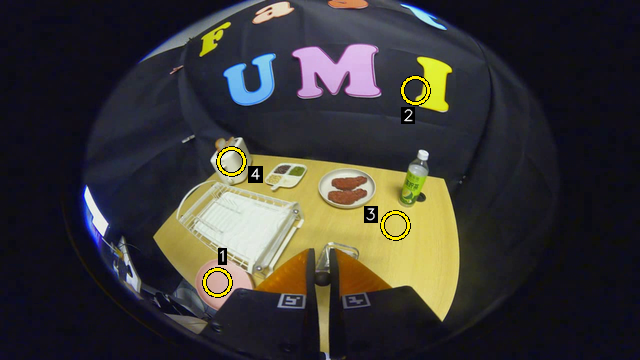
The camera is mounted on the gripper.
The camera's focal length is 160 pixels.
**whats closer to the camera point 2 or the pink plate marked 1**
pink plate marked 1

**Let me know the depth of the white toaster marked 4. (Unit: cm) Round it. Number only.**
59

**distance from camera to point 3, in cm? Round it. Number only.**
44

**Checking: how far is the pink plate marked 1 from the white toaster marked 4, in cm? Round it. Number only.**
52

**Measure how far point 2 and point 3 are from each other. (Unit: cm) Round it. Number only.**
58

